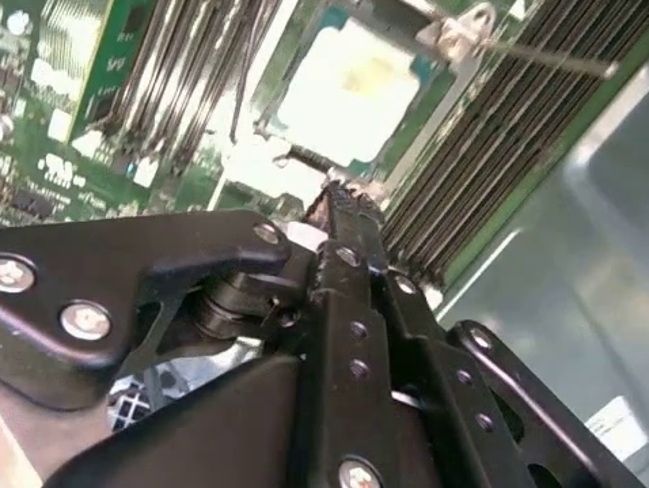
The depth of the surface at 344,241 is five inches.
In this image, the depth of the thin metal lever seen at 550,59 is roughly eight inches.
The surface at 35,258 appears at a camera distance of three inches.
